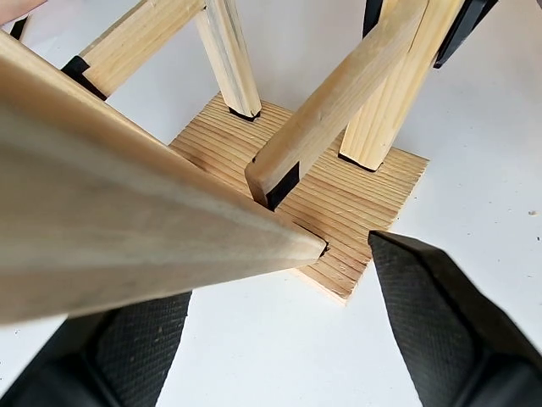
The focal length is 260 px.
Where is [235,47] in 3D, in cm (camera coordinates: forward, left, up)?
(20.9, 3.5, 14.0)

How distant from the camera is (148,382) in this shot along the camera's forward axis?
0.062 metres

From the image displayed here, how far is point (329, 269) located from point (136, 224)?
16.3 cm

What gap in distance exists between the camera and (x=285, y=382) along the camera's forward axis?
184 millimetres

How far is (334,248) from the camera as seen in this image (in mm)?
197

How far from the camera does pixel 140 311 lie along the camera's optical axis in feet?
0.198

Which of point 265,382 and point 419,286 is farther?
point 265,382

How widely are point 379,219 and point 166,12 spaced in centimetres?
20.2

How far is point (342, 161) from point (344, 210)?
4.9 centimetres

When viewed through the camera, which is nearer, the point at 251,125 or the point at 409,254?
the point at 409,254

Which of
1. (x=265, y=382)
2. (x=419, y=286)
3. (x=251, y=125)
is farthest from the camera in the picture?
(x=251, y=125)

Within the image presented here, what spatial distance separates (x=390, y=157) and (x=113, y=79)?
21.2 centimetres

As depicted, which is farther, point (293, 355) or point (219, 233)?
point (293, 355)

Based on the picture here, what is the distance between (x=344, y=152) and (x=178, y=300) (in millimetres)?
187

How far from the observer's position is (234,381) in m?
0.190

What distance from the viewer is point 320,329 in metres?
0.194

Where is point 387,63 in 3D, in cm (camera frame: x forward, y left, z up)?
(12.6, -5.3, 7.7)

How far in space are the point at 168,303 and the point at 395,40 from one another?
0.145 meters

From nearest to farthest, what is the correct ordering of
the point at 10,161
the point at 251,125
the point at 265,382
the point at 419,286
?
the point at 10,161 < the point at 419,286 < the point at 265,382 < the point at 251,125

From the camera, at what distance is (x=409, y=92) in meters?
0.159

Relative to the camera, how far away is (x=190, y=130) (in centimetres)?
27.3

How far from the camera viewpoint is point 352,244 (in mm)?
195

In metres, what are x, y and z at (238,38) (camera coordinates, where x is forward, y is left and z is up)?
(0.208, 0.033, 0.146)
